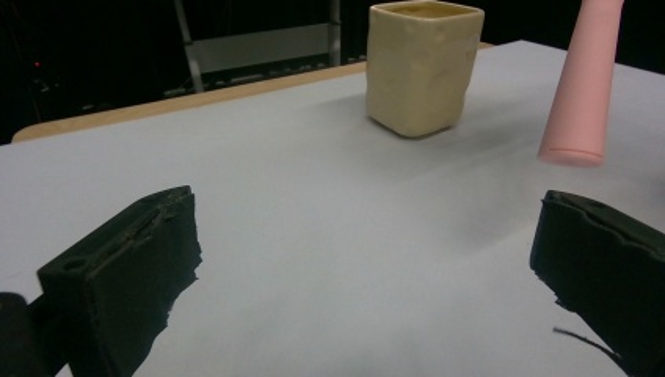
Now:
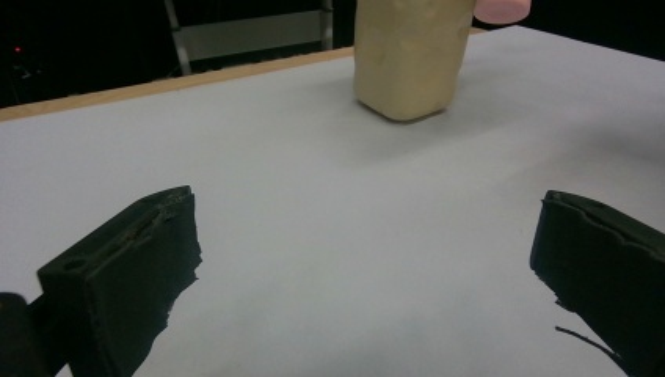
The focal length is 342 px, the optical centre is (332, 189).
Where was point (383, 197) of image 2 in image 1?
[396, 211]
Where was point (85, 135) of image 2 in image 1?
[113, 152]
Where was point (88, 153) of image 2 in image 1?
[117, 168]
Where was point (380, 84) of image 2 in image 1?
[391, 102]
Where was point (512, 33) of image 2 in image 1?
[517, 48]
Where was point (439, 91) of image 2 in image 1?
[448, 109]
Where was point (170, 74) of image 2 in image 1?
[181, 86]
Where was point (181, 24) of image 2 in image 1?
[193, 38]
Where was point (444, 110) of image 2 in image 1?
[454, 126]
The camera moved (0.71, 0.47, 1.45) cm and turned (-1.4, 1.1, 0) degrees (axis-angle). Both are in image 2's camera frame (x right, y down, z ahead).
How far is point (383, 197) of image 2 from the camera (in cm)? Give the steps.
Match in image 1: (396, 211)
Lens distortion: small
Without the rotation = (396, 211) rotated by (1.4, -1.1, 0) degrees = (389, 203)
Parallax in x = 389 − 383 = 6 px, too small to triangulate
Depth by eye ≈ 24.2 cm
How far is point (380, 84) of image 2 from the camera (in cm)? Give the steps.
Match in image 1: (391, 102)
Lens distortion: small
Without the rotation = (391, 102) rotated by (1.4, -1.1, 0) degrees = (385, 93)
Parallax in y = 93 − 84 = 9 px, too small to triangulate
Depth by eye ≈ 31.2 cm
